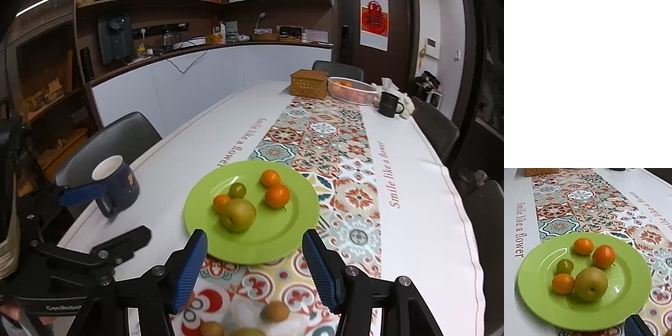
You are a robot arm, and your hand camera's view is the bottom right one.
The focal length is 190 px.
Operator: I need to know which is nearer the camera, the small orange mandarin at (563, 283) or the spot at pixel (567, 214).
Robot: The small orange mandarin at (563, 283).
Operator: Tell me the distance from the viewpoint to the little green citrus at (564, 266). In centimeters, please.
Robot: 31.1 cm.
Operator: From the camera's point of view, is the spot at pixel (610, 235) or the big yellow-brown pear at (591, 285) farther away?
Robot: The spot at pixel (610, 235).
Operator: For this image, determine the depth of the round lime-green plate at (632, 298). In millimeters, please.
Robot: 276 mm.
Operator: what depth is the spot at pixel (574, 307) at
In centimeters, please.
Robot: 27.3 cm.
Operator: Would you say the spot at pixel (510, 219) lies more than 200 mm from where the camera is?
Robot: Yes.
